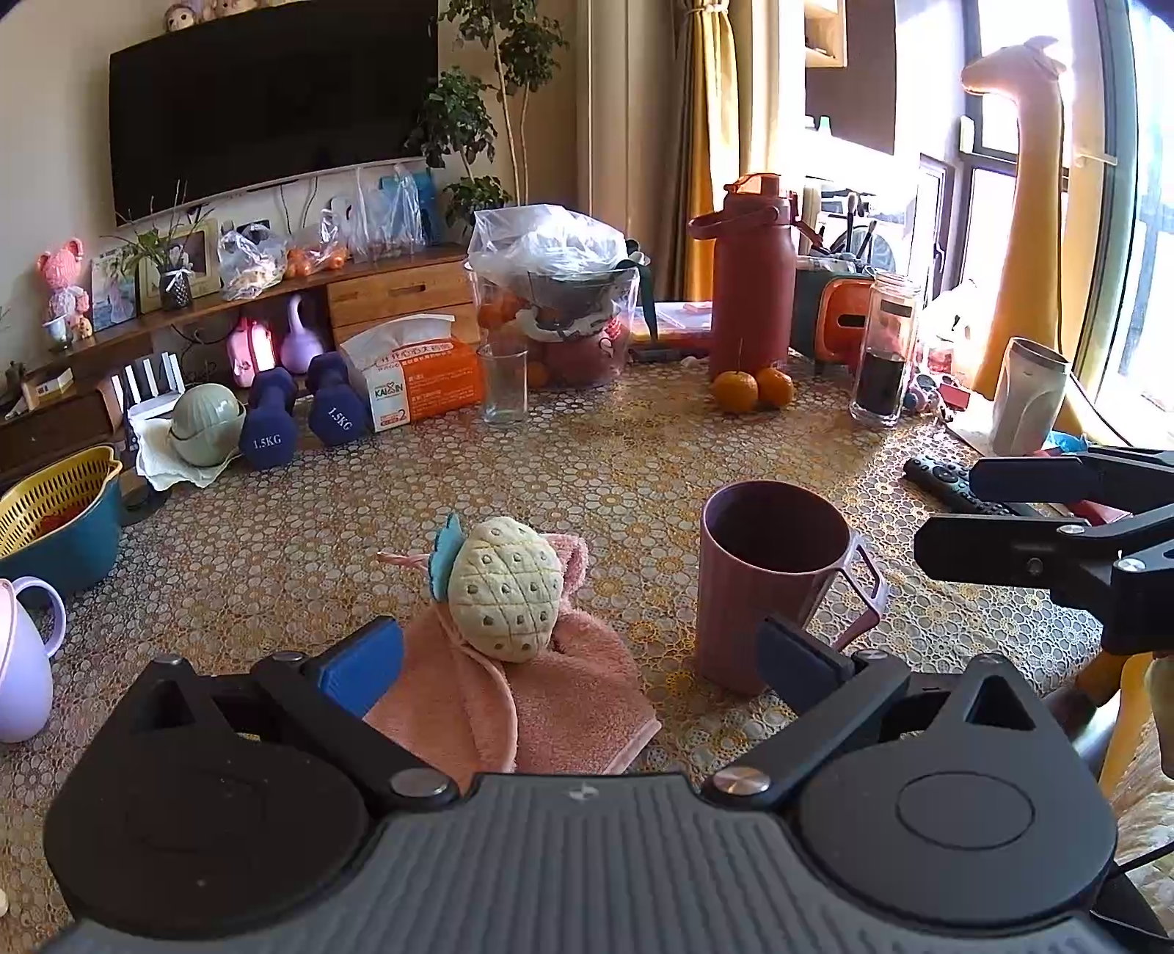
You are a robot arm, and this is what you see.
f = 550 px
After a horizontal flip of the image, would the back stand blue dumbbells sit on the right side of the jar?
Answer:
Yes.
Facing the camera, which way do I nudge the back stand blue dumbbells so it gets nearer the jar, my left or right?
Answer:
Left.
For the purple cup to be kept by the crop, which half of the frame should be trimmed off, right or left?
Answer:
Left.
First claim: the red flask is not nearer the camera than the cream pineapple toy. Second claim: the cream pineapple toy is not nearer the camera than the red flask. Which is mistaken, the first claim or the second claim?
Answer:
The second claim.
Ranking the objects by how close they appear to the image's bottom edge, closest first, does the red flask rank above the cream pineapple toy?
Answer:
No.
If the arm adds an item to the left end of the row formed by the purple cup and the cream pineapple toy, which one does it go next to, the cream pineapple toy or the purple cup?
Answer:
The cream pineapple toy.
